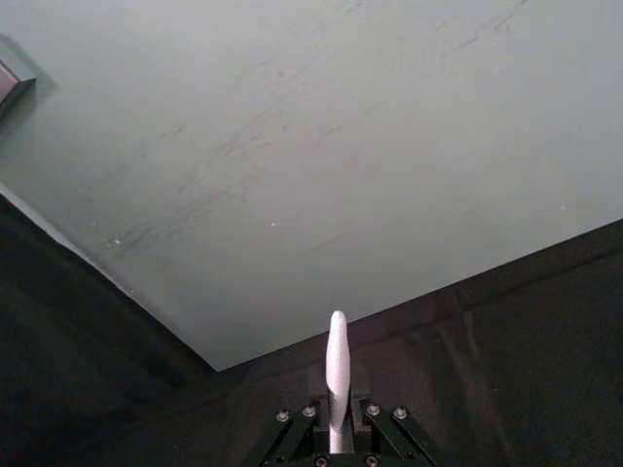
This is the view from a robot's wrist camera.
Report the depth value at the point at 209,317. No need to be exact. 92 cm
Report the depth value at the point at 348,233. No need to be exact. 74 cm
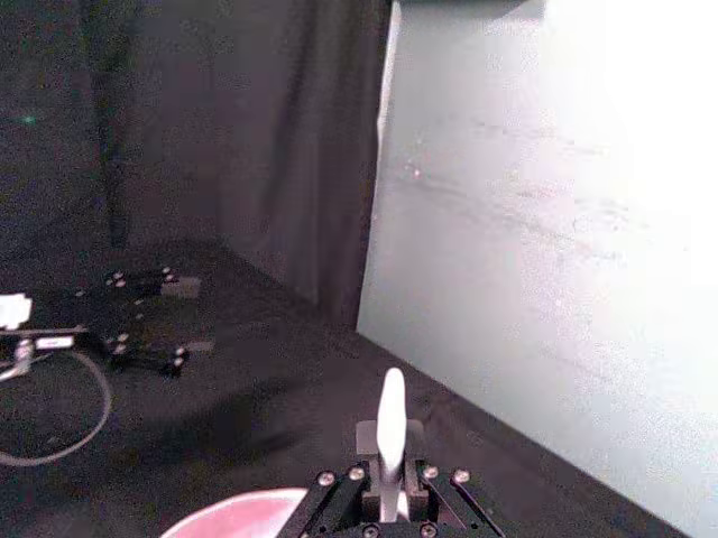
Report the depth value at the point at 233,91. No need to be exact. 78 cm
Report the depth value at the point at 576,80. No need to be exact. 64 cm
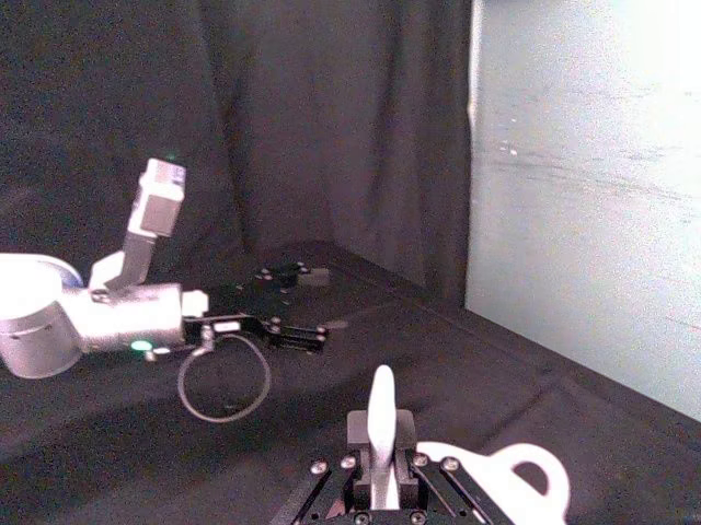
Report the depth value at the point at 151,26. No need to be exact. 67 cm
Report the depth value at the point at 353,461. No need to be exact. 13 cm
